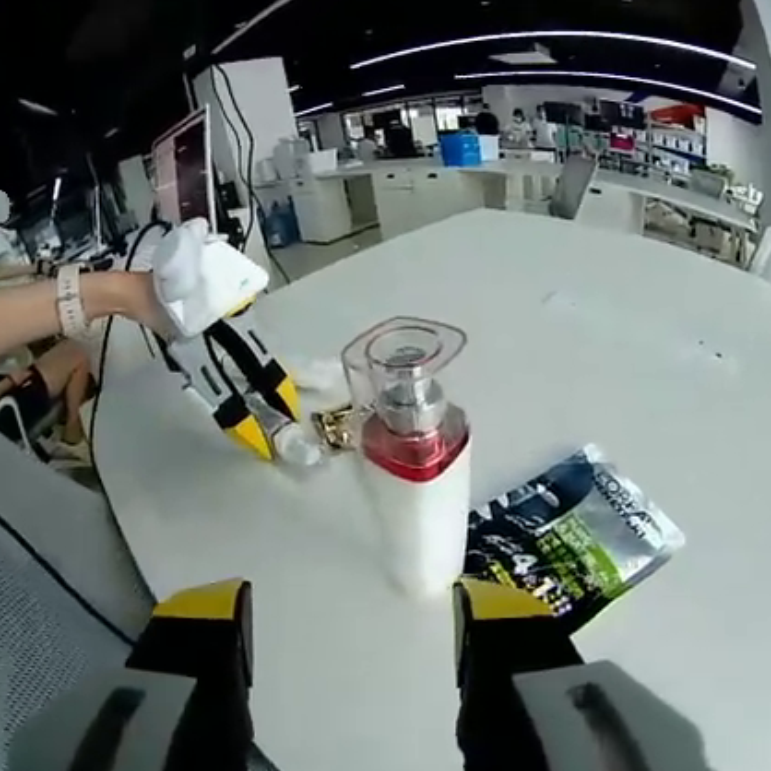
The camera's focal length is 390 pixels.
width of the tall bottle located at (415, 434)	0.04 m
